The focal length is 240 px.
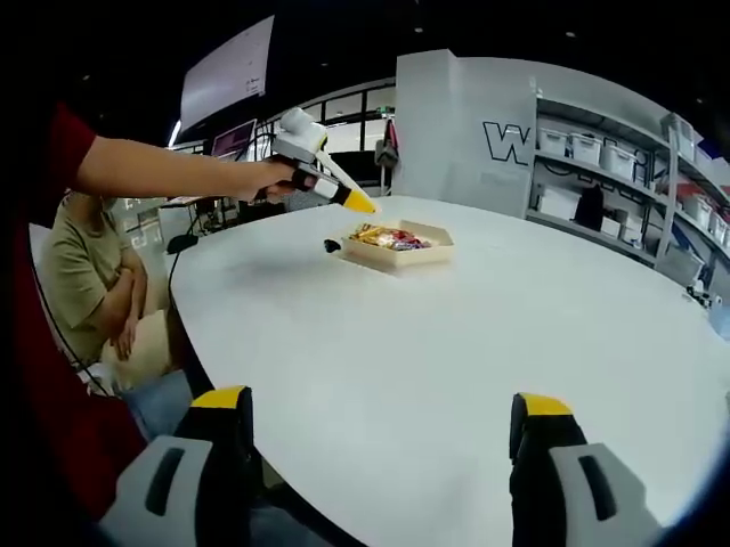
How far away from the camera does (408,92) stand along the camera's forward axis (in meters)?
2.182

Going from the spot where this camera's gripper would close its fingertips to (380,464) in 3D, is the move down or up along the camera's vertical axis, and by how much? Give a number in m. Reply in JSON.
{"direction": "down", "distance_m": 0.056}

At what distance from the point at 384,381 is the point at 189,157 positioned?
370mm

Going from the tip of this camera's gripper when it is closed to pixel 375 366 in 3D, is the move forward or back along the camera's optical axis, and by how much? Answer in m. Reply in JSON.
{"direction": "forward", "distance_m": 0.069}

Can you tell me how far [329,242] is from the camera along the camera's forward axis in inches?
17.81

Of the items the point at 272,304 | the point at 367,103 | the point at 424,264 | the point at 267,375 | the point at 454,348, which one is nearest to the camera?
the point at 267,375

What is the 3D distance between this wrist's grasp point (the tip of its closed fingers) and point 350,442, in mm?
56

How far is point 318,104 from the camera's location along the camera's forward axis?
351.0cm

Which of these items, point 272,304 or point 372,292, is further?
point 372,292

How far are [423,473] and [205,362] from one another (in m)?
0.208

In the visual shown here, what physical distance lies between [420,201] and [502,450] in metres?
1.147

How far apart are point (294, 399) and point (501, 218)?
3.355ft

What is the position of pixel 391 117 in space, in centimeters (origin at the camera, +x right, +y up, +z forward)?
(20.5, 252.4, 299.0)

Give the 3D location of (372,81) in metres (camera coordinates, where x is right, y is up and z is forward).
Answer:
(-0.092, 3.225, 2.788)

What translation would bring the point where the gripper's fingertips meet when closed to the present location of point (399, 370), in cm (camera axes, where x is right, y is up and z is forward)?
(0.7, -1.7, 6.5)

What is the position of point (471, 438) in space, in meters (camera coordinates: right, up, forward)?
(0.064, -0.106, 0.132)

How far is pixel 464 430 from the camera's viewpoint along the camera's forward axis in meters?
0.138

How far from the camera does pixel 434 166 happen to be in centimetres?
244.5

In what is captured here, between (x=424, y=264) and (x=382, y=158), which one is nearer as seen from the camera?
(x=424, y=264)

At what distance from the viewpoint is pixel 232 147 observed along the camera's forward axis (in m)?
0.681

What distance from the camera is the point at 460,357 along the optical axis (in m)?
0.206

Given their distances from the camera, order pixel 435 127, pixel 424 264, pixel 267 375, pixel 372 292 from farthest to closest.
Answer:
1. pixel 435 127
2. pixel 424 264
3. pixel 372 292
4. pixel 267 375

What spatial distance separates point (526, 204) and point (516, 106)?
194.6 centimetres

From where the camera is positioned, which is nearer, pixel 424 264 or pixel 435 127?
pixel 424 264

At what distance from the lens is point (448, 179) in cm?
119.3

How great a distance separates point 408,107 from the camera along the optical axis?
227.2 centimetres

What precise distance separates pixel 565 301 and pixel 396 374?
30.6 cm
